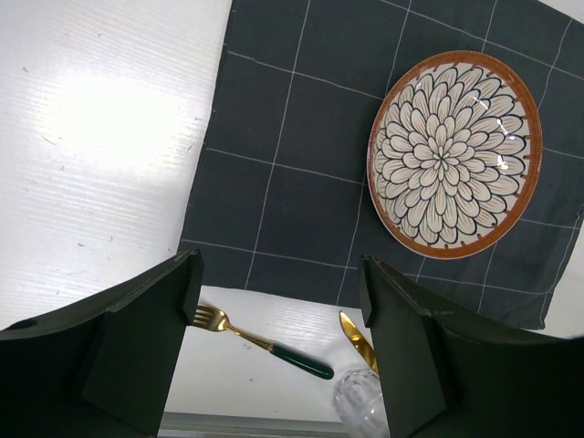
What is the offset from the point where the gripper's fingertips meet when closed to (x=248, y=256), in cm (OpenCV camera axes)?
(-3.6, 1.7, 20.2)

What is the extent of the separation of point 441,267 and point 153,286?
37.6 cm

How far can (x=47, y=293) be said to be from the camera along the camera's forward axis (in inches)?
12.49

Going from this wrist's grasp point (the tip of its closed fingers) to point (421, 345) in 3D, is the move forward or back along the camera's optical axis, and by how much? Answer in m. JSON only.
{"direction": "back", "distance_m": 0.066}

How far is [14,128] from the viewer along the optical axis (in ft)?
0.944

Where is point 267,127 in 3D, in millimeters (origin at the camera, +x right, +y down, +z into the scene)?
(-23, -89, 337)

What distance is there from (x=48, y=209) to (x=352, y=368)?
0.351m

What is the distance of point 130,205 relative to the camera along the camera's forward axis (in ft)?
1.053

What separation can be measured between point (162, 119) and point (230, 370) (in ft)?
0.855

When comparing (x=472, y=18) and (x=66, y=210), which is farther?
(x=472, y=18)

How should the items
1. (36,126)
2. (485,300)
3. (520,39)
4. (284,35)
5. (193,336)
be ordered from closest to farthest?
(36,126), (284,35), (193,336), (520,39), (485,300)

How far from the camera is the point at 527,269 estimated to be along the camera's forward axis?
1.456 feet

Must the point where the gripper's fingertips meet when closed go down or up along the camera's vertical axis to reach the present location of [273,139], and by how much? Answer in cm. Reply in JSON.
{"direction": "up", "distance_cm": 9.6}

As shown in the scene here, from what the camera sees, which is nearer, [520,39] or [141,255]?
[141,255]

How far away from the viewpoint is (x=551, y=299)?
1.546ft

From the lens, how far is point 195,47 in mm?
310

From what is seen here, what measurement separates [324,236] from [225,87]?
0.561 ft

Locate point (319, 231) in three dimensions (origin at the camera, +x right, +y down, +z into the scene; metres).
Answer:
(0.028, 0.009, 0.365)

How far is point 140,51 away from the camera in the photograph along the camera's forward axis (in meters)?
0.300

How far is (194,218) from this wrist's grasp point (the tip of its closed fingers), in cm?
20.2

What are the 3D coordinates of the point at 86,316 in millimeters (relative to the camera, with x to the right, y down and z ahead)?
(-48, 22, 83)

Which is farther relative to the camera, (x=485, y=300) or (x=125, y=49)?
(x=485, y=300)

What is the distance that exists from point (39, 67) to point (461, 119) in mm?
396

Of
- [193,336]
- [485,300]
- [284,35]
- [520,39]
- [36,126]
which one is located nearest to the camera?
[36,126]

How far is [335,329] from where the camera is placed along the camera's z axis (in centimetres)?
40.0

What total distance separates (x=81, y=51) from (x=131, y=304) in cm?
28.4

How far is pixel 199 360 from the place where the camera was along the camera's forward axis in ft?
1.203
